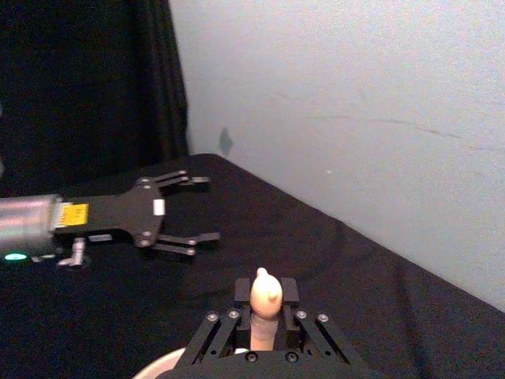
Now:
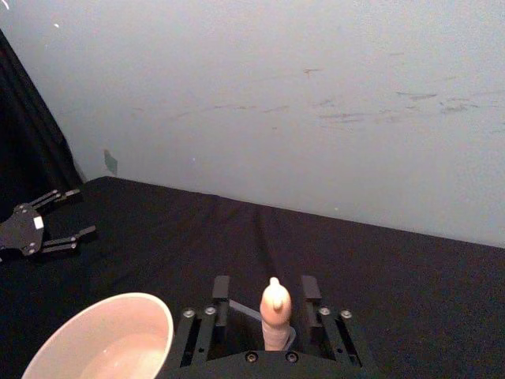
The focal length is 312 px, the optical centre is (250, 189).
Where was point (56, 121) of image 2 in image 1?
[184, 85]
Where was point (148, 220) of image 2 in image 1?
[256, 225]
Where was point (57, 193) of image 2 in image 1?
[185, 175]
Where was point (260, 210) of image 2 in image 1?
[403, 265]
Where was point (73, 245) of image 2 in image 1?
[191, 252]
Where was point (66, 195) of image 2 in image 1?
[194, 181]
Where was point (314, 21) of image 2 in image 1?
out of view
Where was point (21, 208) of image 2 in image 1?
[144, 182]
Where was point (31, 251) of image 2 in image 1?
[144, 243]
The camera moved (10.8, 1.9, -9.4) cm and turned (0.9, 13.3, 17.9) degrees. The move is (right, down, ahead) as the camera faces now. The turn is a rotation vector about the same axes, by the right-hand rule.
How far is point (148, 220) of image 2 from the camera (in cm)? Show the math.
In image 1: (256, 225)
Lens distortion: small
Corrected for the turn = (256, 225) rotated by (-0.9, -13.3, -17.9) degrees = (196, 238)
Disparity in x = 196 − 148 = 48 px
Pixels from centre = 196 − 250 = -54 px
Depth = (focal length × move right − pixels from centre × move ahead) / disparity = (312 × 10.8 − (-54) × (-9.4)) / 48 = (3369.6 − 507.6) / 48 = 2862 / 48 = 59.6 cm
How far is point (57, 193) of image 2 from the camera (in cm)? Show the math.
In image 1: (185, 175)
Lens distortion: small
Corrected for the turn = (185, 175) rotated by (-0.9, -13.3, -17.9) degrees = (105, 213)
Disparity in x = 105 − 57 = 48 px
Pixels from centre = 105 − 250 = -145 px
Depth = (focal length × move right − pixels from centre × move ahead) / disparity = (312 × 10.8 − (-145) × (-9.4)) / 48 = (3369.6 − 1363) / 48 = 2006.6 / 48 = 41.8 cm
